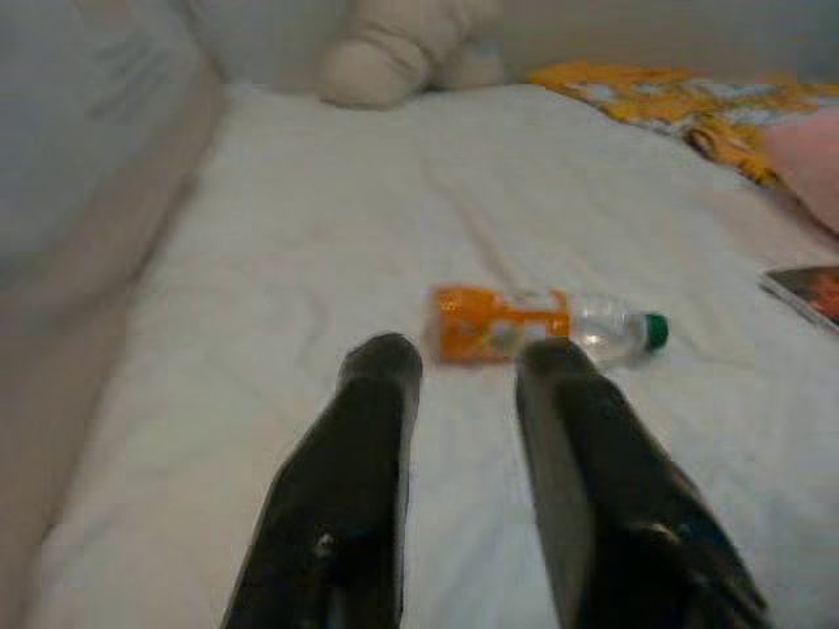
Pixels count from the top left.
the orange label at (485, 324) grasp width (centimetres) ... 4.9
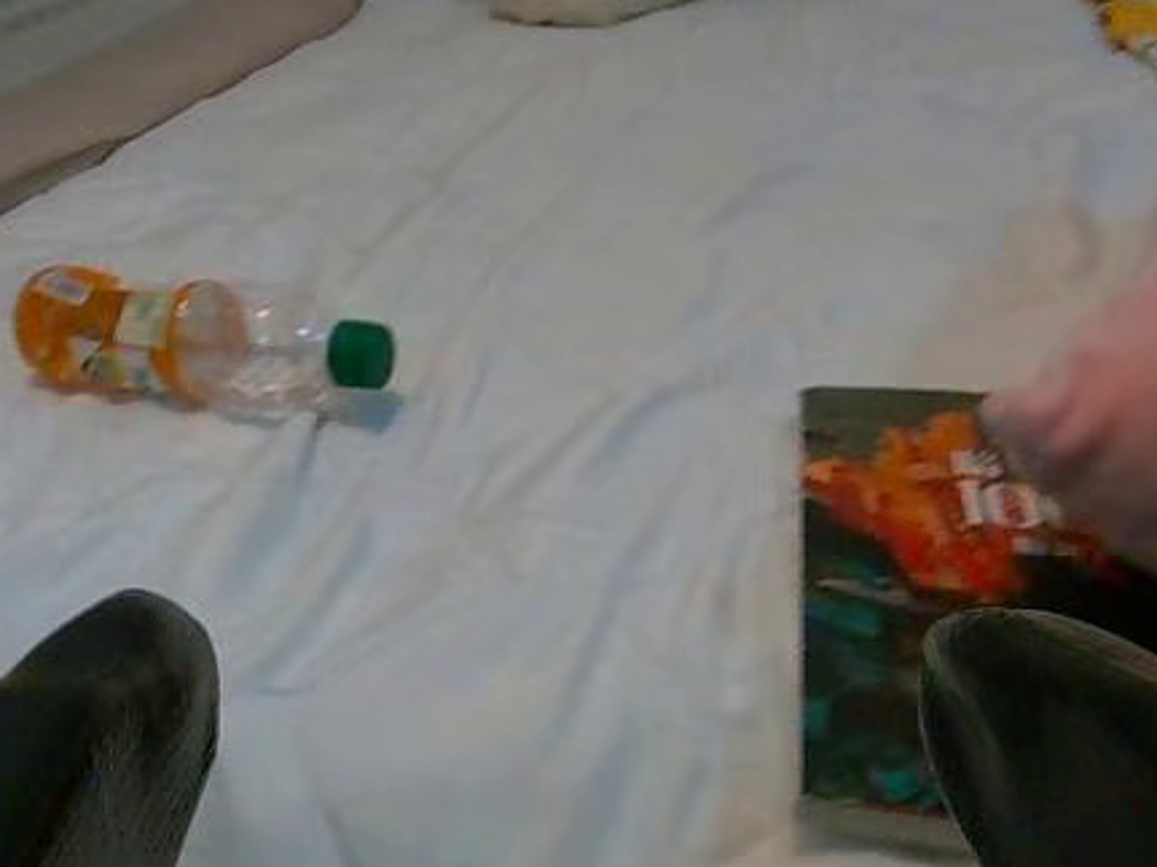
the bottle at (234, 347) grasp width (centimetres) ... 5.8
